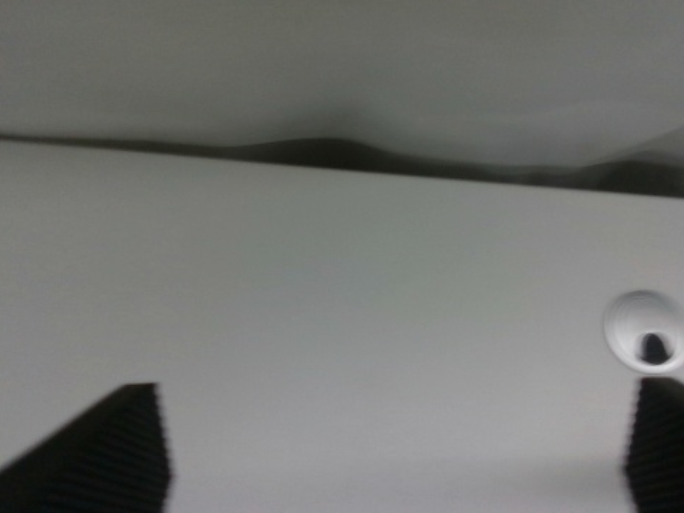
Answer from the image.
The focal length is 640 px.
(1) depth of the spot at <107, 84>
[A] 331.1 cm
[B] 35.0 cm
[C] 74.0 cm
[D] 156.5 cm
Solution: B
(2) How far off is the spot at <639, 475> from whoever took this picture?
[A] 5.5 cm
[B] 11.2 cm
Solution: B
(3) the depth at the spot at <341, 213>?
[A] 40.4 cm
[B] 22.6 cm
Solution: A
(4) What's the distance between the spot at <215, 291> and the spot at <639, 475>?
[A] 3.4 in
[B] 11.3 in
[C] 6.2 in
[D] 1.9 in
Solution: B
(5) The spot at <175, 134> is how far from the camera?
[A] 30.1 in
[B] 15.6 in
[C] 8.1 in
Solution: B
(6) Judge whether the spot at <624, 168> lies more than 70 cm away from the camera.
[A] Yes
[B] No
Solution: B
